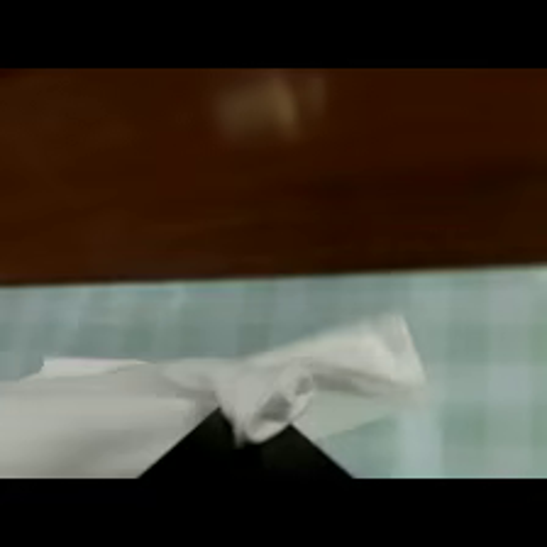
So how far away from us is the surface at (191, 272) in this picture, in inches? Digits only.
27.5
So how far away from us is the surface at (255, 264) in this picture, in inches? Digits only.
25.9
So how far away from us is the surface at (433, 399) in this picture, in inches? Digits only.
21.7
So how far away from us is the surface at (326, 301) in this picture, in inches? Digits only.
24.6
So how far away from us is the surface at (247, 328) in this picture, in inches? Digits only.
25.4
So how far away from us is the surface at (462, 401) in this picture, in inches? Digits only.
21.2
